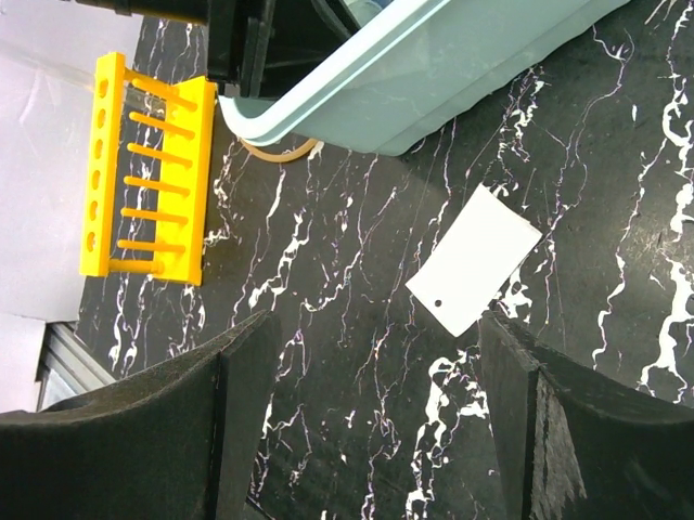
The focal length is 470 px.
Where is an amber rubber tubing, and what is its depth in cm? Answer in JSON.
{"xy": [274, 157], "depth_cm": 45.9}
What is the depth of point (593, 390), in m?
0.081
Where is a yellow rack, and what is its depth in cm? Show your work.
Location: (185, 127)
Opposite edges: (140, 272), (156, 80)
Span in pixels = sqrt((156 - 140)^2 + (272 - 80)^2) = 193 px
Actual span ≈ 21.0 cm
Distance from the camera = focal length * actual span / span in pixels = 470 * 21.0 / 193 = 51.1 cm
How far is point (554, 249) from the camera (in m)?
0.313
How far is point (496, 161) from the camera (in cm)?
33.9
